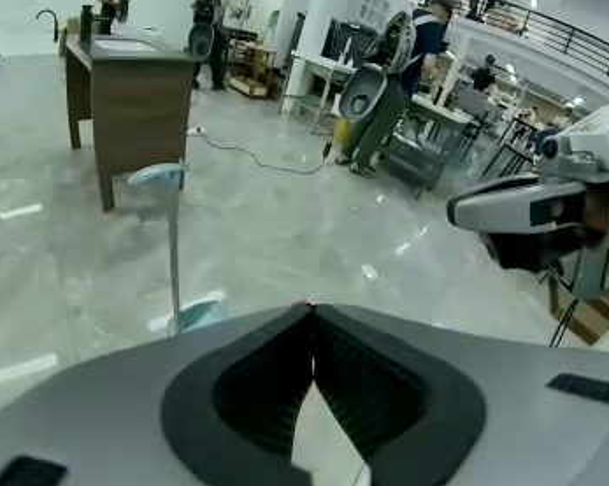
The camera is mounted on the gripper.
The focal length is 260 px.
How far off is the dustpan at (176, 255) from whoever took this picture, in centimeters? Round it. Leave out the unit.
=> 57
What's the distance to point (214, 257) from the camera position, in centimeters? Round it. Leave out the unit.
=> 120
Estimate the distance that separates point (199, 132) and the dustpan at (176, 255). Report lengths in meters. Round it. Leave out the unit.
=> 1.83
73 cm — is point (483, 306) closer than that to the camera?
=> no
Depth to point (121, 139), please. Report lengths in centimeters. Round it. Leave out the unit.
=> 98
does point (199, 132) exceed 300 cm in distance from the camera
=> no
